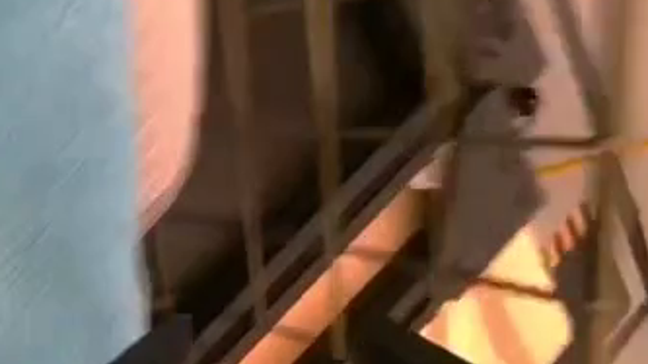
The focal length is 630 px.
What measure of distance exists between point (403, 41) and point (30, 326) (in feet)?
0.522

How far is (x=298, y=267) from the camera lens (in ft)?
0.716

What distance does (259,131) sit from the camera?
0.209 m

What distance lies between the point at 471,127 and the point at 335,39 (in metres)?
0.064

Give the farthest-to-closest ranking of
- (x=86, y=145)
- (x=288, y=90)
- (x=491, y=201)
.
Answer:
(x=491, y=201) → (x=288, y=90) → (x=86, y=145)

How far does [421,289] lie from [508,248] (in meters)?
0.056

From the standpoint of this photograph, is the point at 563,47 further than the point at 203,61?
Yes

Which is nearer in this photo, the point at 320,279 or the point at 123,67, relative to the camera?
the point at 123,67

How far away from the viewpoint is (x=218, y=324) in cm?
20.3

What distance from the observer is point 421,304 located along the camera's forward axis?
0.259m

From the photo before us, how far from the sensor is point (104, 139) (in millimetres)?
171

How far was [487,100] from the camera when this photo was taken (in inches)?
9.91

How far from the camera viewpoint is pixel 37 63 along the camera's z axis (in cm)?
15.7

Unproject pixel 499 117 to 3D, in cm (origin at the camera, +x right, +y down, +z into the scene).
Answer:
(6.5, -2.4, 25.8)

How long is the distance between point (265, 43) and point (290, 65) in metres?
0.011

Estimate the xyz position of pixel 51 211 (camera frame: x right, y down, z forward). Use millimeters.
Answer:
(-76, 8, 165)

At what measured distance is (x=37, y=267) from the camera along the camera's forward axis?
165 millimetres

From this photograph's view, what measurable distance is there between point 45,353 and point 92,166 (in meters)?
0.057

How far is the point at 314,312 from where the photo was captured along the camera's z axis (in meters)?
0.238

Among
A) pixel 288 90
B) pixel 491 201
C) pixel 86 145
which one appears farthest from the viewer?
pixel 491 201

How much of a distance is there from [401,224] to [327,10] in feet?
0.289

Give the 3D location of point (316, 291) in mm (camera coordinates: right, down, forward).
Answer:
(-4, 41, 236)
